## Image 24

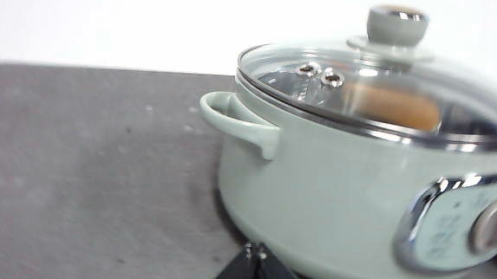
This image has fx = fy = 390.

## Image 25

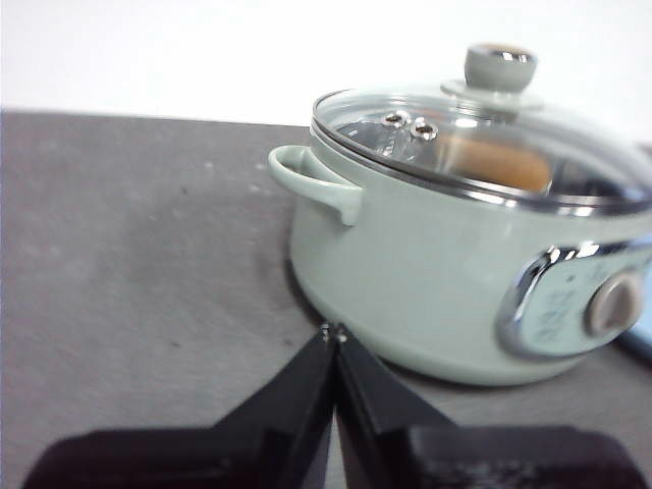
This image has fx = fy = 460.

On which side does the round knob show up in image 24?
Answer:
right
